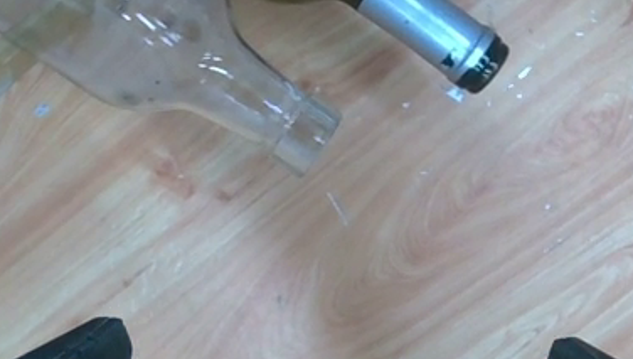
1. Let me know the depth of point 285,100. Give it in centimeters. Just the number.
27.2
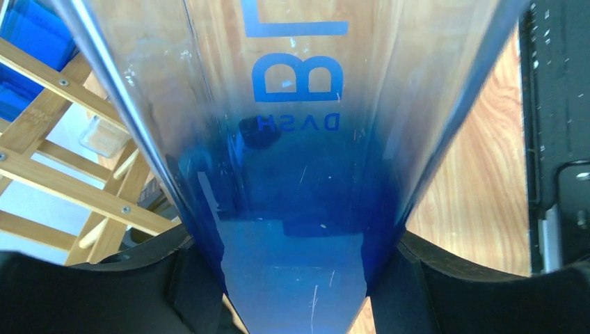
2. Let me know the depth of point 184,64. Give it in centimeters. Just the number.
5.3
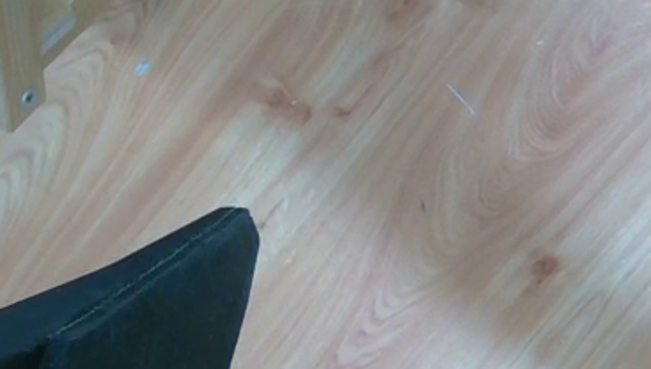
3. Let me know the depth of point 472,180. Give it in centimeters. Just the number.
42.0
